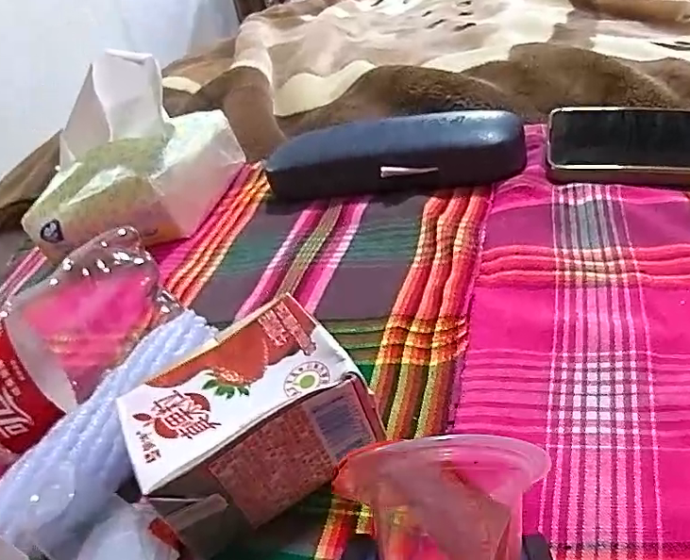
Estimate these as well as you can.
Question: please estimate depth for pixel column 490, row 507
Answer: 9.7 cm

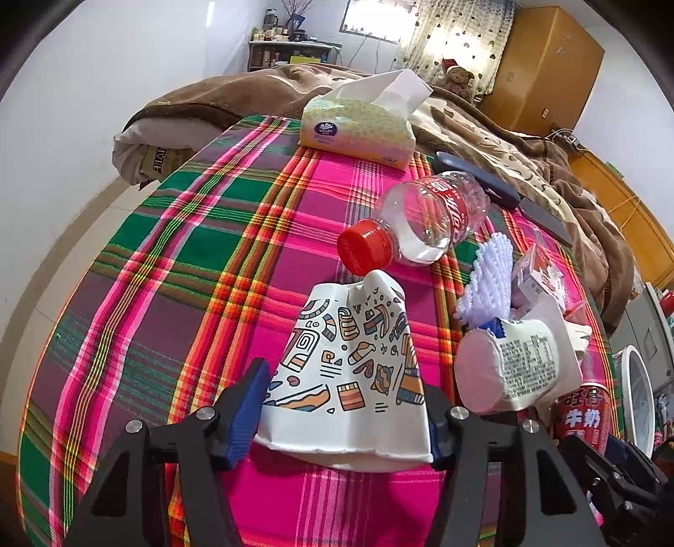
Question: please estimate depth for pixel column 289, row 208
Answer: 19.5 cm

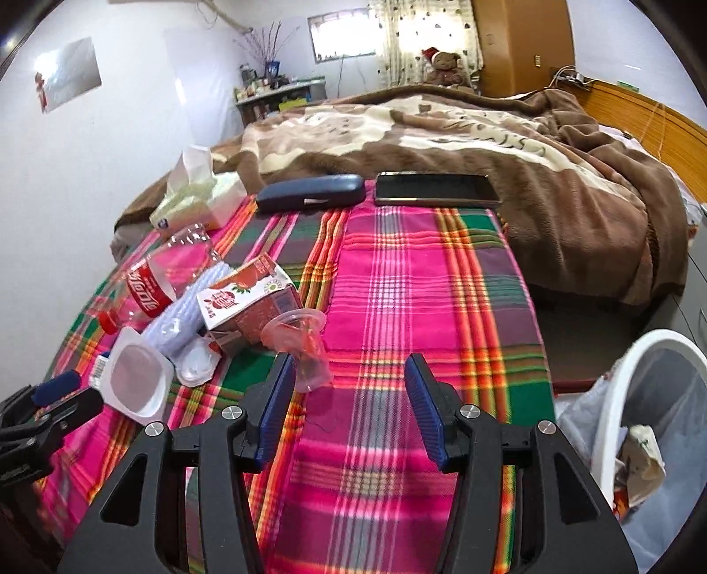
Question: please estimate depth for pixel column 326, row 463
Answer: 13.0 cm

